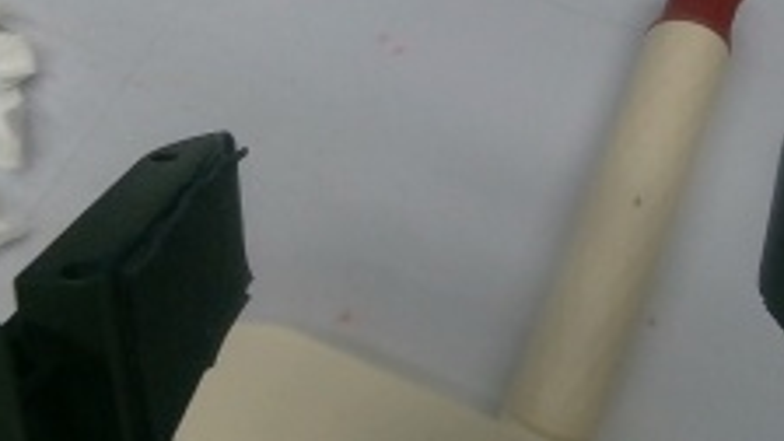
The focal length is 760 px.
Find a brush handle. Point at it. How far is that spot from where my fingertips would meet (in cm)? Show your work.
Where the fingertips would meet: at (503, 201), depth ~ 11.2 cm
Brush handle: at (589, 313), depth ~ 17.7 cm
Forward = object depth - fingertip depth = 17.7 - 11.2 = 6.5 cm
Right of the fingertips ~ 2.5 cm
Down from the fingertips ~ 3.0 cm
Straight-line distance = sqrt(forward**2 + right**2 + down**2) = sqrt(6.5**2 + 2.5**2 + 3.0**2) = 7.6 cm
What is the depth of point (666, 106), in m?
0.199
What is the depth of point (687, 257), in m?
0.192
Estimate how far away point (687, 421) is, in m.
0.173
